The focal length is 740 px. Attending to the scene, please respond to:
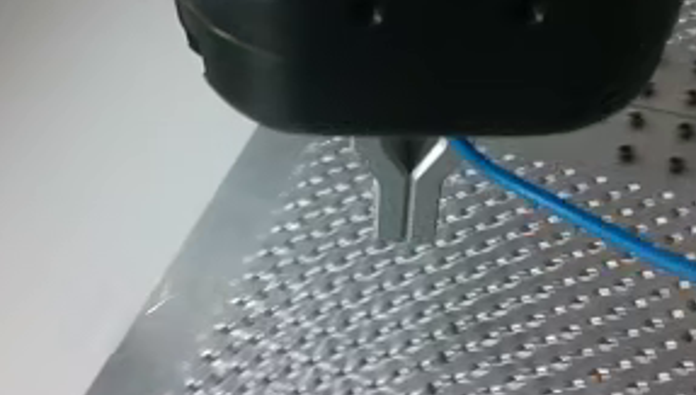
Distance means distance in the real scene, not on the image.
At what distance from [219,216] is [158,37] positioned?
0.777 ft

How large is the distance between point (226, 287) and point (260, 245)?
3.5 centimetres

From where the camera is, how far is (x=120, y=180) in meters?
0.560

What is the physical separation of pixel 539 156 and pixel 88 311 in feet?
1.039

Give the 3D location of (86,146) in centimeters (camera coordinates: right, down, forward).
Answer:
(-20.8, -4.0, 58.7)

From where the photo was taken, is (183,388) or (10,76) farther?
(10,76)

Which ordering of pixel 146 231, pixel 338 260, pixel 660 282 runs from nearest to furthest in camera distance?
pixel 660 282 → pixel 338 260 → pixel 146 231

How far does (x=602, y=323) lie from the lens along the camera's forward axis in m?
0.417

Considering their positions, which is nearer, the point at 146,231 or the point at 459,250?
the point at 459,250

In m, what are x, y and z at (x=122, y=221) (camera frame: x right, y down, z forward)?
(-0.163, 0.018, 0.534)

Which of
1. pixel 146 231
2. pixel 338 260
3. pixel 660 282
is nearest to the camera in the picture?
pixel 660 282

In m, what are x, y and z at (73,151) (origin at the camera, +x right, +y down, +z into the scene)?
(-0.217, -0.037, 0.586)

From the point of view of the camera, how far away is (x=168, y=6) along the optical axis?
68.5 cm

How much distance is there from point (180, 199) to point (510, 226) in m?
0.239

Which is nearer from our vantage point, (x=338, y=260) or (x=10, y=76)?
(x=338, y=260)

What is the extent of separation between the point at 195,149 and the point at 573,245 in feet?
0.957

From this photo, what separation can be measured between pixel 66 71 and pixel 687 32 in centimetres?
50.3

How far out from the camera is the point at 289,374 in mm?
426

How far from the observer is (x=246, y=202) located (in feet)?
1.660

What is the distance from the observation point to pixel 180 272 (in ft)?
1.578

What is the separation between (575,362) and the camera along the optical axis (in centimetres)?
40.5

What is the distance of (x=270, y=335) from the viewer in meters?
0.444

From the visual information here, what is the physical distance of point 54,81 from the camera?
638 mm
